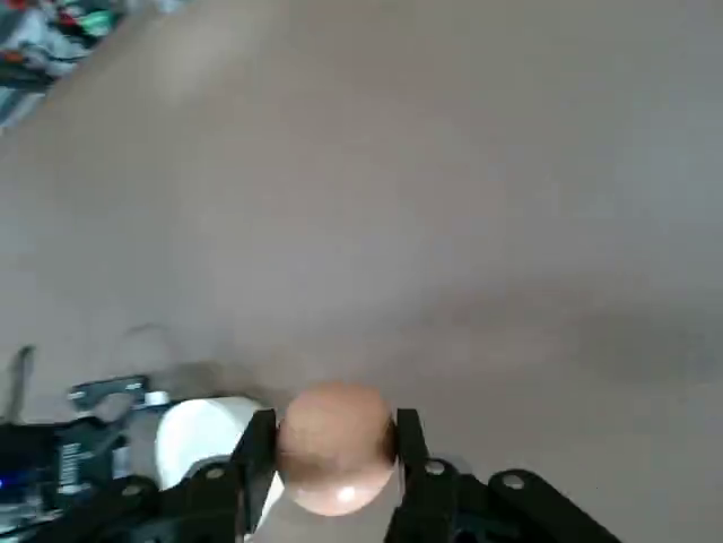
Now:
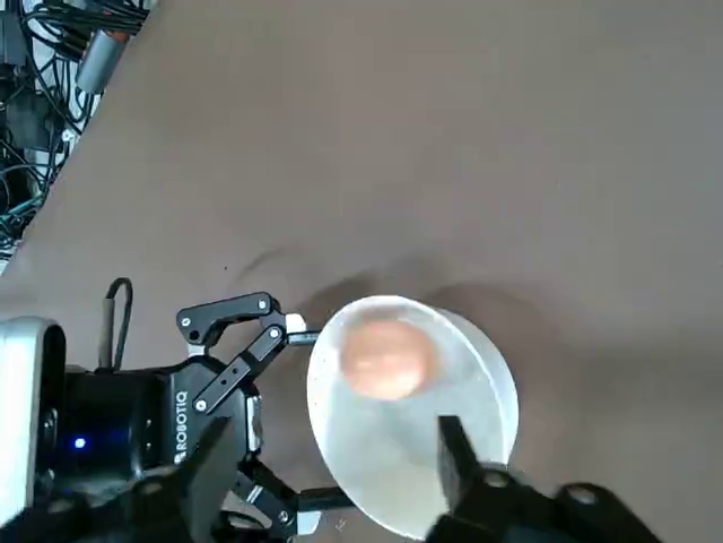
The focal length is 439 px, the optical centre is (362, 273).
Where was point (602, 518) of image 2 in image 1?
on the gripper
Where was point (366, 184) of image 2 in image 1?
[230, 299]
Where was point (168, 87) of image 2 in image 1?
[84, 154]
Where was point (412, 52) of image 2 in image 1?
[264, 222]
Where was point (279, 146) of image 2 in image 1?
[173, 246]
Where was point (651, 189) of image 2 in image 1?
[374, 362]
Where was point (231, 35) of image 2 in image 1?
[140, 140]
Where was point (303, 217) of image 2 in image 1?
[187, 305]
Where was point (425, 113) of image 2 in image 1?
[269, 267]
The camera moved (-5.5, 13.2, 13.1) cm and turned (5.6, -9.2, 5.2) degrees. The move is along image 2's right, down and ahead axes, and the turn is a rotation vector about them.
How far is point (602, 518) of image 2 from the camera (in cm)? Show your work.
Same point in image 1: it moves with the camera, so can't triangulate
Depth ≈ 8.8 cm
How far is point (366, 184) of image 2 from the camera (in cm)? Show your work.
Same point in image 1: (230, 299)
Lens distortion: small
Corrected for the turn = (230, 299) rotated by (-5.6, 9.2, -5.2) degrees = (308, 349)
Shift in y = 349 − 184 = 165 px
Pixels from centre = 349 − 273 = 76 px
Depth = (focal length × move down − pixels from centre × move ahead) / shift = (439 × 13.2 − 76 × 13.1) / 165 = (5794.8 − 995.6) / 165 = 4799.2 / 165 = 29.1 cm
